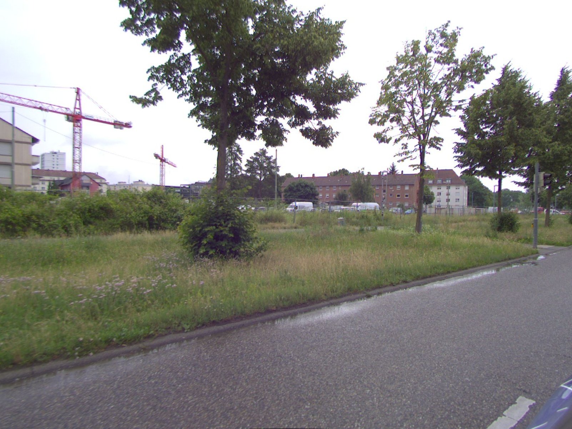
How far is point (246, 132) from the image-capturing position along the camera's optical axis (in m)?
10.2

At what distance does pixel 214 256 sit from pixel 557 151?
28.4 metres

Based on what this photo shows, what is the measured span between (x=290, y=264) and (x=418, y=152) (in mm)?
9881

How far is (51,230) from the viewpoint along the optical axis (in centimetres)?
1505

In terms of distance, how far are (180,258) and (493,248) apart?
10.4 metres

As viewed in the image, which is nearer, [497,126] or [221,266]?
[221,266]

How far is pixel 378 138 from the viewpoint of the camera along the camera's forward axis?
18267mm

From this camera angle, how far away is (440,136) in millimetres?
14815

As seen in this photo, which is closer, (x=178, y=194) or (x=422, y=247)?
(x=422, y=247)

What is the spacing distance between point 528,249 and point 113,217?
57.8 feet

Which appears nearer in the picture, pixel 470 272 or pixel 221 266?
pixel 221 266

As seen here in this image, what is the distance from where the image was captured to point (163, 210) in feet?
58.9

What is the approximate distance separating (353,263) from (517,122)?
16733 millimetres

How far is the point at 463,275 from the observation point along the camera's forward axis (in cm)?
847

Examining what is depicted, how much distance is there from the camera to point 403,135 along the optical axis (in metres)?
15.2

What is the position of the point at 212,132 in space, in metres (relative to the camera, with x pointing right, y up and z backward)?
(-1.99, 2.15, -9.59)

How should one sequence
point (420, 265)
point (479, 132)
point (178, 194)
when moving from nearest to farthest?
1. point (420, 265)
2. point (178, 194)
3. point (479, 132)

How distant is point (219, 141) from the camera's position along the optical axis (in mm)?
9550

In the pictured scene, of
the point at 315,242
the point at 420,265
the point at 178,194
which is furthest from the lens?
the point at 178,194

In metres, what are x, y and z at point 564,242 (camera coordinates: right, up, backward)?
(12.61, -1.20, -16.07)

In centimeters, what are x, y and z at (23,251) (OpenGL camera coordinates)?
(-701, -95, -951)

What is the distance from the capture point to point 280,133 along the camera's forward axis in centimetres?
1011

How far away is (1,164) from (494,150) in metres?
54.9
